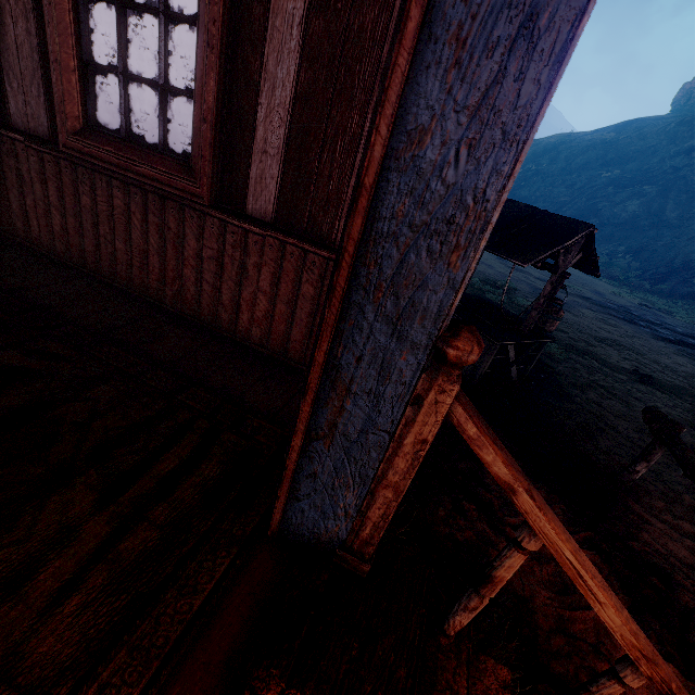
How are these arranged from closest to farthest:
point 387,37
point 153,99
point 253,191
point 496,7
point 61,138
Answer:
point 496,7 < point 387,37 < point 253,191 < point 61,138 < point 153,99

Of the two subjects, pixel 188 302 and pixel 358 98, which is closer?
pixel 358 98

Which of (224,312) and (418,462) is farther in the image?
(224,312)

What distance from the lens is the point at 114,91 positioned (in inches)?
148

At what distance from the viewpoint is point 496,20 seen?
23.5 inches

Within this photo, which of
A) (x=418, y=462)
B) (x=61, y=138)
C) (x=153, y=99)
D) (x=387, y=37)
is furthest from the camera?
(x=153, y=99)

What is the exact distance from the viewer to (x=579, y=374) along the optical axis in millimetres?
6230

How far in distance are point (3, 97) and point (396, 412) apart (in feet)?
11.6

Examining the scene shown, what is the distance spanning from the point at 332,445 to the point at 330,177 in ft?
4.84

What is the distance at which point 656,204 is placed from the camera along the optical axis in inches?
1013

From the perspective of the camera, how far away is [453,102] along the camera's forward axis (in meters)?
0.66

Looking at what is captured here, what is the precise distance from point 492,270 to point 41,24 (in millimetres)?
12560

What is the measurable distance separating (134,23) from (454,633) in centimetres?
902

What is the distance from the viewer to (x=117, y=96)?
380cm

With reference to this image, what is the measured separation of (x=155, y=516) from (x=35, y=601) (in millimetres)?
367

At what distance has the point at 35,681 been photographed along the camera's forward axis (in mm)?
890

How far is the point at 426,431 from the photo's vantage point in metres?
0.96

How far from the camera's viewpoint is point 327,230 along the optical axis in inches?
79.6

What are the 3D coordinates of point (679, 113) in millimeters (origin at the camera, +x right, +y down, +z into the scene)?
(35890, -25317, 37594)

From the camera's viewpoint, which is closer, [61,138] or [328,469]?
[328,469]

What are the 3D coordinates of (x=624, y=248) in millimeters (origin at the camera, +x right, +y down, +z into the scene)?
(19699, -7055, 24672)

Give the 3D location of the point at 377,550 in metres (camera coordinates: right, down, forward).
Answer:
(0.12, 0.82, 1.40)

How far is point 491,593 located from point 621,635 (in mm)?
356
